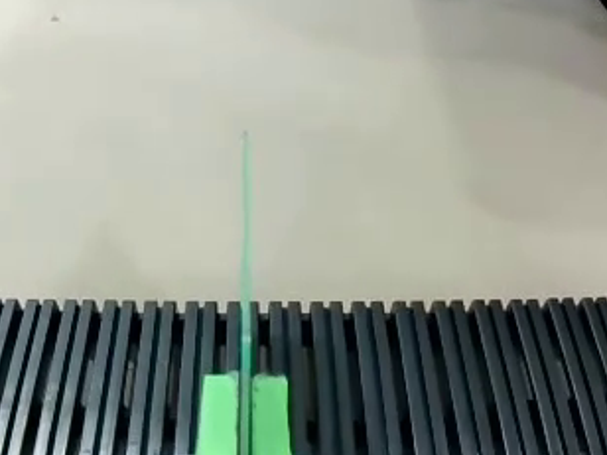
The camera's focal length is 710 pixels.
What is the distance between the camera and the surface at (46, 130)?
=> 366 millimetres.
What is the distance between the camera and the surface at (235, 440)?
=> 125 millimetres.
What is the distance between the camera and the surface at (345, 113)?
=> 384 millimetres.
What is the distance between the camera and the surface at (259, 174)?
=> 346 millimetres.
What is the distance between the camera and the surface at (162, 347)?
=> 249 millimetres.
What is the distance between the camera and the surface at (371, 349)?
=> 254 millimetres.
